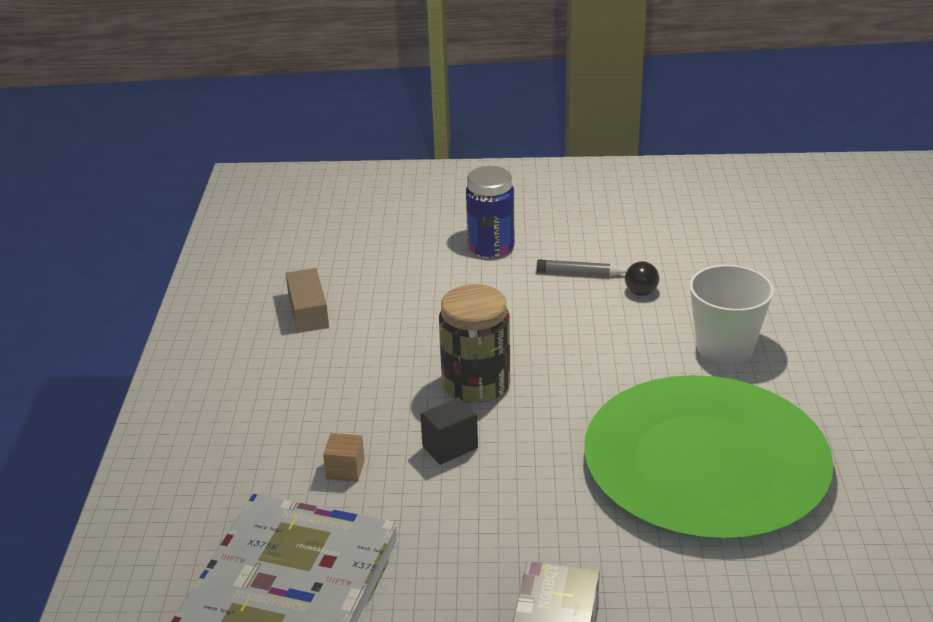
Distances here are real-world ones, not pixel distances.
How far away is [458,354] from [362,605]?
12.21 inches

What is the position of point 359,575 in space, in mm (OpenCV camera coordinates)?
(-96, 238, 1131)

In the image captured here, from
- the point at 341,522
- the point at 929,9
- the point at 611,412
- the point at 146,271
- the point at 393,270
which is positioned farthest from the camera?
the point at 929,9

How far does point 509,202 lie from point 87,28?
232.6 cm

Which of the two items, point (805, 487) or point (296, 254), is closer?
point (805, 487)

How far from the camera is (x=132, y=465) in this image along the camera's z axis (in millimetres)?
1297

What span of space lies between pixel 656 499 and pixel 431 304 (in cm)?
42.5

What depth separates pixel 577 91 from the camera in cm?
264.3

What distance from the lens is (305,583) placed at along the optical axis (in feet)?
3.687

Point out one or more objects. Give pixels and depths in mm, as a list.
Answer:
- plate (708,456): 1278 mm
- marker (578,268): 1558 mm

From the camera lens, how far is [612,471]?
1250mm

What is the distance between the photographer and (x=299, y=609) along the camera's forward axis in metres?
1.099

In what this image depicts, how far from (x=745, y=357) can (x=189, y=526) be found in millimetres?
632

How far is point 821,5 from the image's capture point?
11.790 ft

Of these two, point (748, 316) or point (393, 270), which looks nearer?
point (748, 316)

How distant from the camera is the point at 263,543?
1167 millimetres

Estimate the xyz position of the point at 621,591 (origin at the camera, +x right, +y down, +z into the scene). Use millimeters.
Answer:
(140, 254, 1137)

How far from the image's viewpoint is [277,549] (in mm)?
1160
